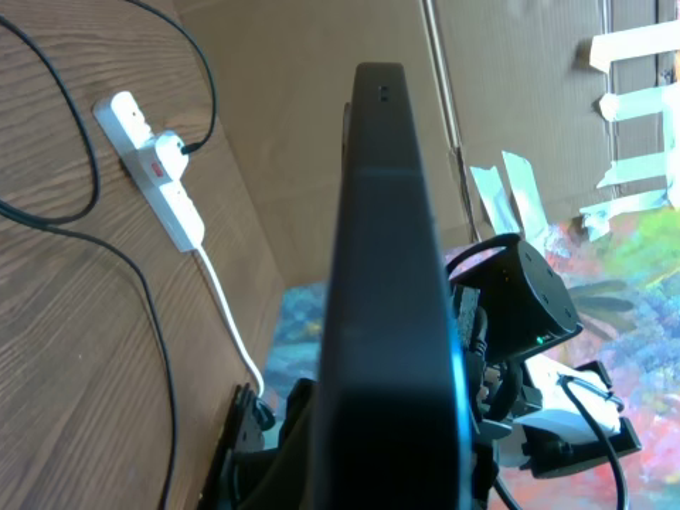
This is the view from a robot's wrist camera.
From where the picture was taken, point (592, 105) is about 0.86 metres away.
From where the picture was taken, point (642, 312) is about 1.05 metres away.
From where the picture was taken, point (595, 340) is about 1.09 metres away.
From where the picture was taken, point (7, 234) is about 0.35 metres away.
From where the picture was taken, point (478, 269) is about 0.26 metres away.
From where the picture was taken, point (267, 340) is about 0.84 metres away.
